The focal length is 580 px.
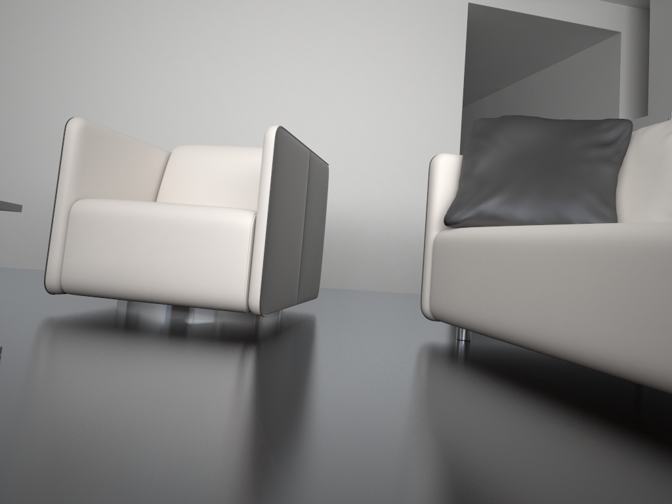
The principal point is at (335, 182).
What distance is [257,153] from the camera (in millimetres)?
2521

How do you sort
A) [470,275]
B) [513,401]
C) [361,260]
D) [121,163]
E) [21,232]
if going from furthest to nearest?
[361,260] → [21,232] → [121,163] → [470,275] → [513,401]

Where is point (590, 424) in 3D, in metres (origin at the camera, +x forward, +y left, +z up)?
(1.04, -0.46, -0.43)

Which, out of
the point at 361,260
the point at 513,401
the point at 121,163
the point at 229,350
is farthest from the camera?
the point at 361,260

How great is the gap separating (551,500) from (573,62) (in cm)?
536

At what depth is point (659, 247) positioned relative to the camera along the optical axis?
1.10 metres

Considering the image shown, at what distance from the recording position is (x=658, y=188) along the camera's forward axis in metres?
1.73

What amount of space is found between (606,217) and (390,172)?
98.6 inches

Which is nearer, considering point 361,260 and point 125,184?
point 125,184

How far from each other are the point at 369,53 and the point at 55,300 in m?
2.83

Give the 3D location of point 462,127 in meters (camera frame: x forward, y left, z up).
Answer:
(7.61, -1.66, 0.72)

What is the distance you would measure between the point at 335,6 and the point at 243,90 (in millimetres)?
938

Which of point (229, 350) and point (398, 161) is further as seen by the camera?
point (398, 161)

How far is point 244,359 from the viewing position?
4.46ft

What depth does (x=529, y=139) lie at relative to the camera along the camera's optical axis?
203 centimetres

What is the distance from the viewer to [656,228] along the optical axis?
1.14 meters

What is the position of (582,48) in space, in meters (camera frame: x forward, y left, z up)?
(5.27, -2.25, 1.22)

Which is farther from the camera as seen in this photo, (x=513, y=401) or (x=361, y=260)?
(x=361, y=260)

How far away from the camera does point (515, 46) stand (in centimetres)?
535

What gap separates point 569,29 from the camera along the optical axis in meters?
4.86

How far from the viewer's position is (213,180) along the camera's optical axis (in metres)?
2.48

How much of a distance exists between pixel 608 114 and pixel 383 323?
353 centimetres

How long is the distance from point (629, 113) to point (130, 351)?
15.1 feet
